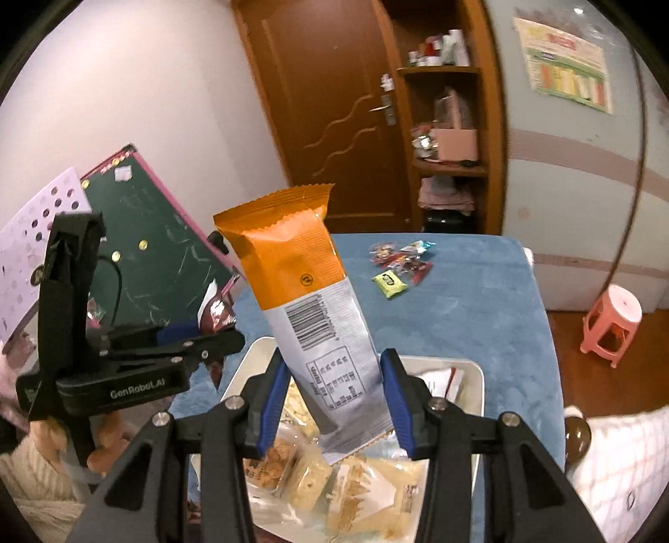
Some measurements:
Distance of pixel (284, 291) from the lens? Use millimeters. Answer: 94 mm
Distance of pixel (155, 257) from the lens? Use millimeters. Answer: 678 mm
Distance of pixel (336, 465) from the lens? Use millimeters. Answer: 235 mm
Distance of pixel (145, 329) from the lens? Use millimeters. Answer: 168 mm
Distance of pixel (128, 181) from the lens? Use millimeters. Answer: 601 mm
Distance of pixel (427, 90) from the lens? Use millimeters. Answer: 1011 mm
